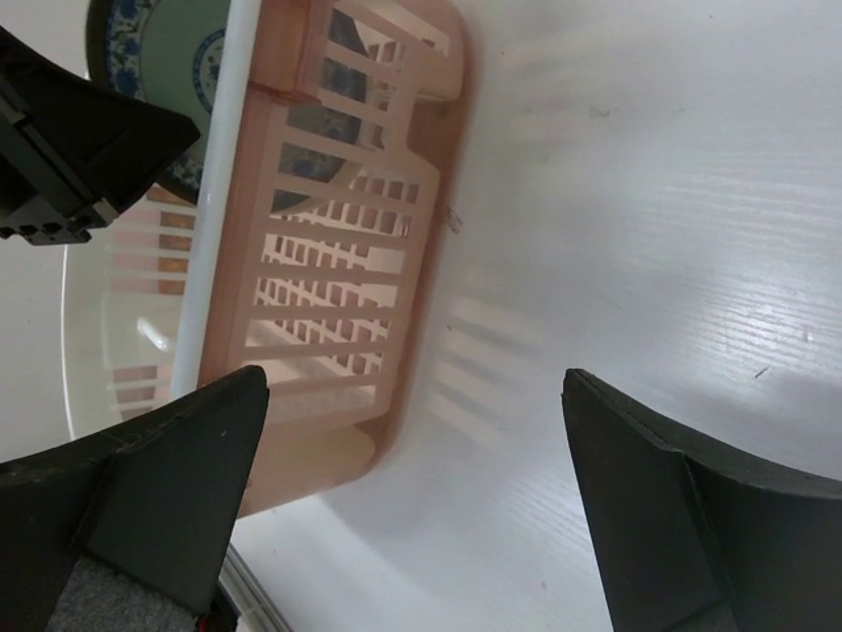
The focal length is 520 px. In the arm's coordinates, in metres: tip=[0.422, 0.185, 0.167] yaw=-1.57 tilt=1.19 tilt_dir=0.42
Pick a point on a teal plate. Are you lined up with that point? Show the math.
Teal plate: at (153, 49)
Going straight down, the gripper lands at: (639, 381)
Gap right in the picture ~ -0.160 m
Gap up in the picture ~ 0.167 m
Picture right, in the arm's axes = (cos(yaw), sin(yaw)) = (cos(-1.57), sin(-1.57)) = (0.001, -1.000)
Picture up, in the arm's axes = (-sin(yaw), cos(yaw)) = (1.000, 0.001)
Move = gap right * picture right + gap up * picture up = -0.160 * (0.001, -1.000) + 0.167 * (1.000, 0.001) = (0.167, 0.160) m
Target = tip + move = (0.422, 0.185) + (0.167, 0.160) = (0.589, 0.345) m
Length of the move = sqrt(0.167**2 + 0.160**2) = 0.231 m
Lined up (within 0.02 m)? 0.231 >= 0.02, so no
